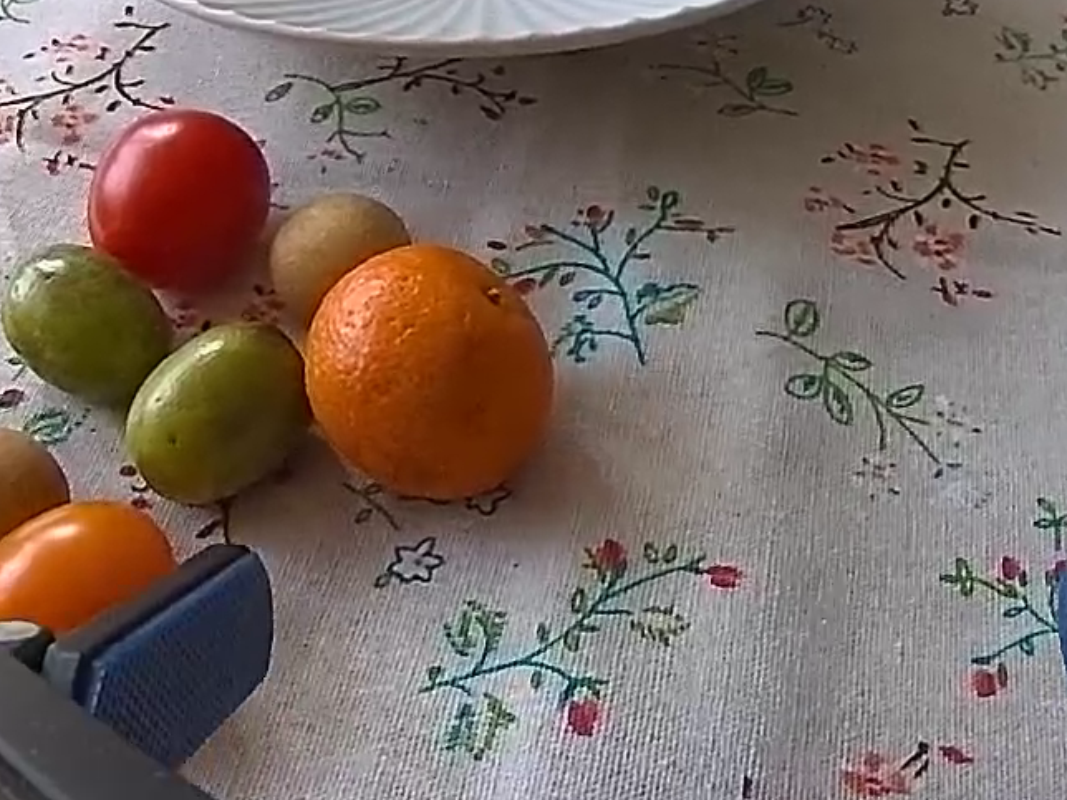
Q1. A curtain is lowered over the photo from its top edge. Which of the orange tomato at column 72, row 563 or the big orange at column 429, row 370 gets covered first? Return JSON.
A1. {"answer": "the big orange"}

Q2. If this shot were printed on clear film and looked at from the front, would the big orange at column 429, row 370 appear on the right or left of the orange tomato at column 72, row 563? Return JSON.
A2. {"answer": "right"}

Q3. After a 180-degree roll of the camera about its lens axis, is the big orange at column 429, row 370 pictured to the left or right of the orange tomato at column 72, row 563? Return JSON.
A3. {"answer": "left"}

